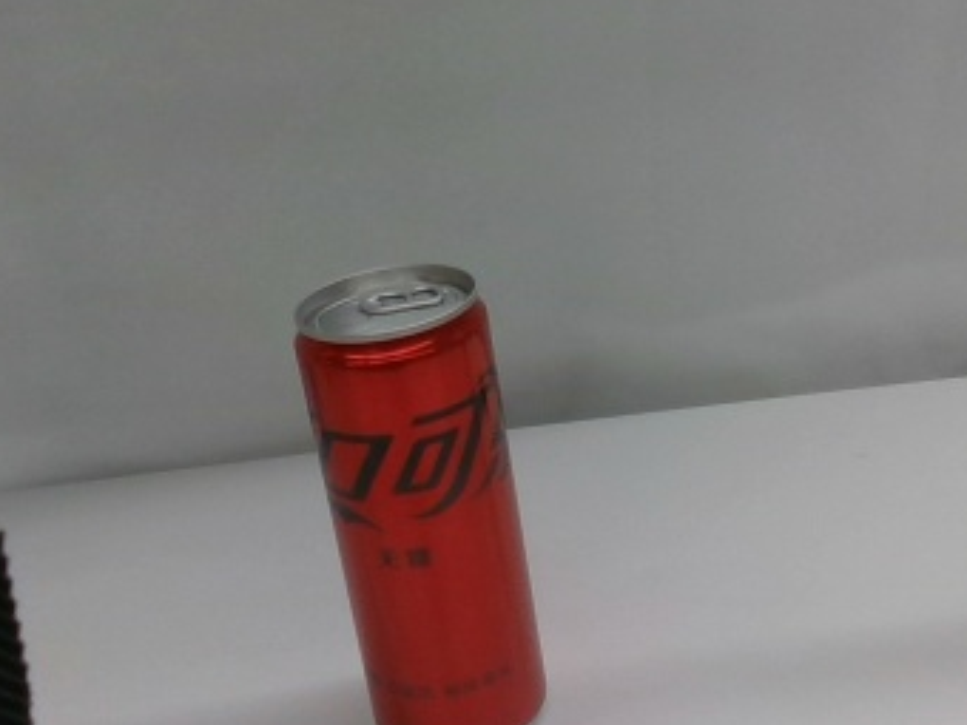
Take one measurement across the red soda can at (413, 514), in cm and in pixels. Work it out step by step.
Actual size: about 5.2 cm
Edge pixels: (336, 528), (512, 497)
Size in the image = sqrt((512 - 336)^2 + (528 - 497)^2) = 179 px
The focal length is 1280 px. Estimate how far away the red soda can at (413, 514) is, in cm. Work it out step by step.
Distance = focal length * actual size / size in the image = 1280 * 5.2 / 179 = 37.2 cm
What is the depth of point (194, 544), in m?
0.547
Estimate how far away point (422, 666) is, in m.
0.380
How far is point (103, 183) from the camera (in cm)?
58.0
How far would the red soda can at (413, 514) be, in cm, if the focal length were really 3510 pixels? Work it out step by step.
Distance = focal length * actual size / size in the image = 3510 * 5.2 / 179 = 102.0 cm
